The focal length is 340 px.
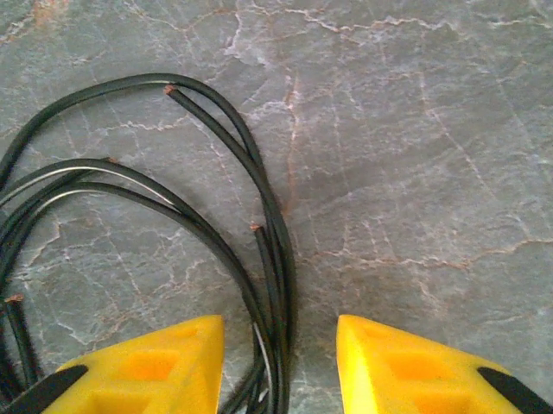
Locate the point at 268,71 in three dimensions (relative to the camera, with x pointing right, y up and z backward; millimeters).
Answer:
(-4, 40, -102)

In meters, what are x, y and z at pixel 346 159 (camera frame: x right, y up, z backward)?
(0.020, 0.013, -0.101)

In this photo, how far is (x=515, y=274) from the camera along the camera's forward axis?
0.097 meters

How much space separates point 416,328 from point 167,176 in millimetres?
90

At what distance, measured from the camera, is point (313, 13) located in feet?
0.327

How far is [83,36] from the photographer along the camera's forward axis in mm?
108

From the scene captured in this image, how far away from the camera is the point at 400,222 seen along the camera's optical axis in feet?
0.327

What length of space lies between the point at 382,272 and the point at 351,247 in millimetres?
12

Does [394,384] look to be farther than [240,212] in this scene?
No

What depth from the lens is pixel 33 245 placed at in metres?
0.114

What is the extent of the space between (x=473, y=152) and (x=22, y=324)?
0.155 meters

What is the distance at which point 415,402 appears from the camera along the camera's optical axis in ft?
0.189

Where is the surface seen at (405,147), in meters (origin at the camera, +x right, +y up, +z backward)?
(0.037, 0.017, -0.099)

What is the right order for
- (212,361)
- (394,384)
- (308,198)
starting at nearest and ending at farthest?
(394,384) < (212,361) < (308,198)

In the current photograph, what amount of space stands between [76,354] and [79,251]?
0.117 feet

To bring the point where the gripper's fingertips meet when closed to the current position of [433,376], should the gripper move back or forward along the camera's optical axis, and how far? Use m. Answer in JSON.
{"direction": "back", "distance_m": 0.024}

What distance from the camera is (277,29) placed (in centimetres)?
10.1

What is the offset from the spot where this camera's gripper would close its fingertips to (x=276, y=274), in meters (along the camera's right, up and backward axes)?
(-0.001, 0.014, -0.010)

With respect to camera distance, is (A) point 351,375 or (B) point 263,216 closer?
(A) point 351,375

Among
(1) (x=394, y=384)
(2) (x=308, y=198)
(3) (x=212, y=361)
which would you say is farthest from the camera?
(2) (x=308, y=198)

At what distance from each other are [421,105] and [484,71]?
20 millimetres

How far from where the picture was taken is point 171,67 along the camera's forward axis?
105 mm

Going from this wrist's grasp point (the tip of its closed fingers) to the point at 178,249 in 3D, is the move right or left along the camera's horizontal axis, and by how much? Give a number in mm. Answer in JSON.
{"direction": "left", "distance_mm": 33}

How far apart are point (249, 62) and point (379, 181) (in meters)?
0.053

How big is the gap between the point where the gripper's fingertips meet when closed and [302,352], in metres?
0.017

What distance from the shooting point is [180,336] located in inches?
3.04

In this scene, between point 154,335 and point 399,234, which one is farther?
point 399,234
